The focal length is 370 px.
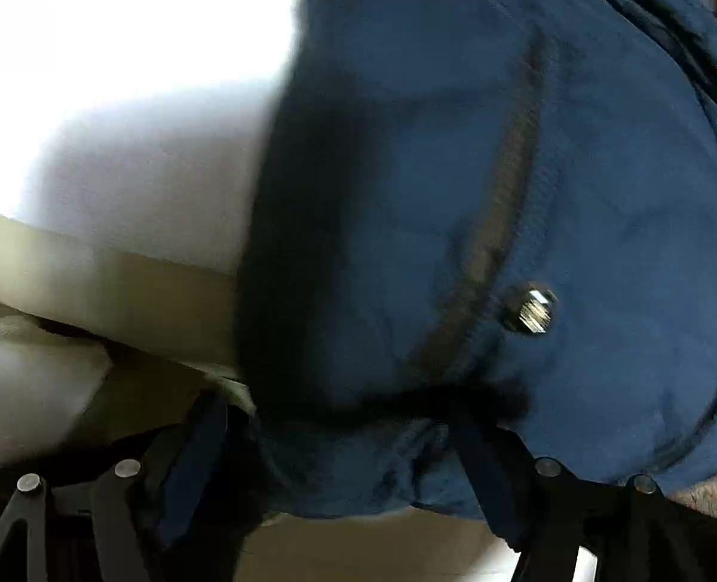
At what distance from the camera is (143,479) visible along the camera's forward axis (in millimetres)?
61

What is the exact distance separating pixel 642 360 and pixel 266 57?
151 mm

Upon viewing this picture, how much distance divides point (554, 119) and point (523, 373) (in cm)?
7.3

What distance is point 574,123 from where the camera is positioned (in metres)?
0.08

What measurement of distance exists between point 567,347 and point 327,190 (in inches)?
3.23

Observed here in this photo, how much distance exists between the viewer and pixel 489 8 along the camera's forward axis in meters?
0.08

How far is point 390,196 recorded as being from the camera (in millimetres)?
86

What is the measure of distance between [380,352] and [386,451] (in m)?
0.03

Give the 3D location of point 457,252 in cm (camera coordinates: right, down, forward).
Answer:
(2.5, -1.0, 9.0)

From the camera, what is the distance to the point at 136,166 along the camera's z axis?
0.268 ft

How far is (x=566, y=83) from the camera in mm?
82

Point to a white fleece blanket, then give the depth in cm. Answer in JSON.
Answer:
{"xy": [95, 98], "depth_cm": 7.5}

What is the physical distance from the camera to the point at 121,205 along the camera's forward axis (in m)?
0.09

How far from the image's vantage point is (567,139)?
8.4cm

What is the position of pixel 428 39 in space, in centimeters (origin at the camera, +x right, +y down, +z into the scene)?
(1.9, -6.5, 7.8)
